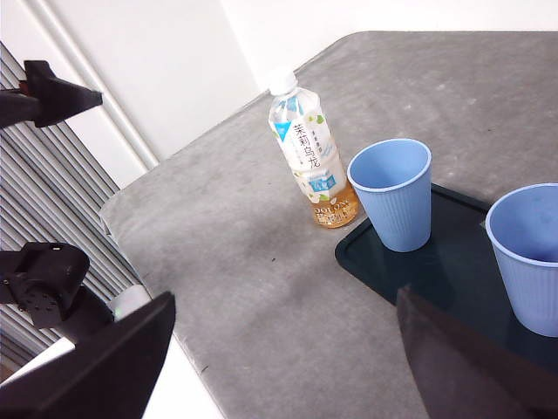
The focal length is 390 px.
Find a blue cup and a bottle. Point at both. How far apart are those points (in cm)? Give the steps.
Blue cup: pixel (388, 174), depth ≈ 43.8 cm
Bottle: pixel (297, 120), depth ≈ 40.2 cm
Gap across the image ≈ 11.5 cm
Depth gap = 43.8 - 40.2 = 3.6 cm
Total distance = √(gap across the image² + depth gap²) = √(11.5² + 3.6²) = 12.1 cm
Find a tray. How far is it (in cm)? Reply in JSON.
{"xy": [452, 271], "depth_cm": 40.1}
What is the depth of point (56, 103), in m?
0.360
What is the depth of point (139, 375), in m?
0.099
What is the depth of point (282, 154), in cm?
70.1
